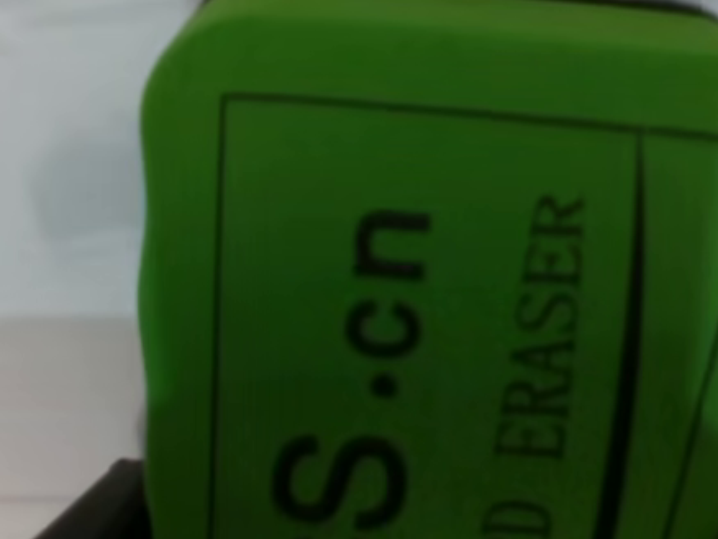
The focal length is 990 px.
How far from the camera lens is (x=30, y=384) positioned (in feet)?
0.460

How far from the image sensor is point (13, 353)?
138 millimetres

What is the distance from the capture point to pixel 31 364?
0.454 ft

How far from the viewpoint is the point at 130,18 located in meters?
0.111

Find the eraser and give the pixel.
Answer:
(469, 339)

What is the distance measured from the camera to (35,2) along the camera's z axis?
0.111m

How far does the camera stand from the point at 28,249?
12.9cm
